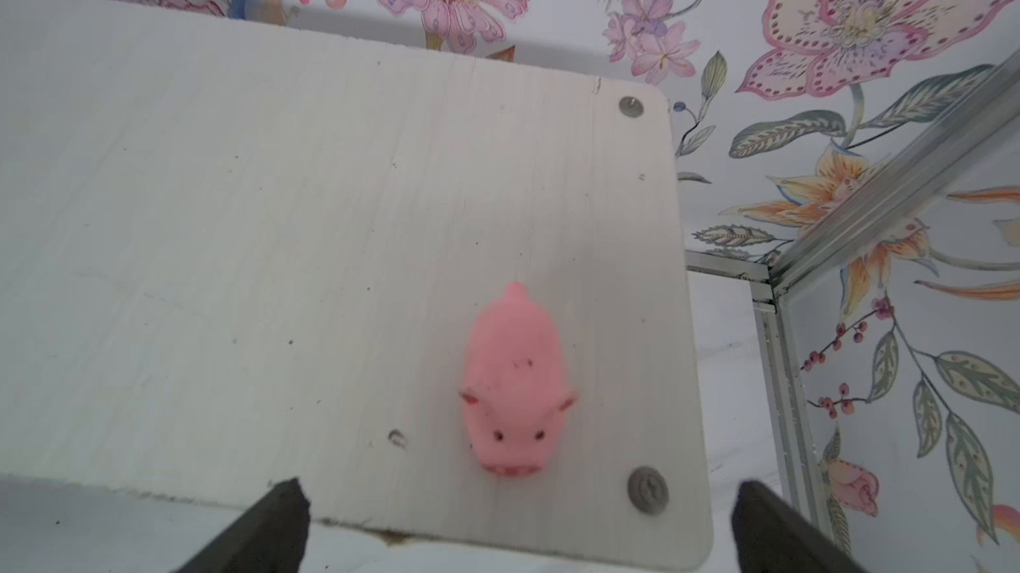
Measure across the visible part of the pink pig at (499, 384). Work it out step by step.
Actual size ≈ 3.0 cm
Endpoints: (461, 396), (564, 365)
Size in pixels = √((564 - 461)² + (396 - 365)²) = 108 px
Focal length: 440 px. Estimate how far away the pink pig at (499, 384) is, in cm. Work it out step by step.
Distance from the camera = focal length · actual size / size in pixels = 440 · 3.0 / 108 = 12.2 cm
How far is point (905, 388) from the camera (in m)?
0.435
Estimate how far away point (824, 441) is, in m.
0.527
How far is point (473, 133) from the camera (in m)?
0.201
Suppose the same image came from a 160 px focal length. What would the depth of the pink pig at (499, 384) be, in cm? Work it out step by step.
Distance from the camera = focal length · actual size / size in pixels = 160 · 3.0 / 108 = 4.4 cm
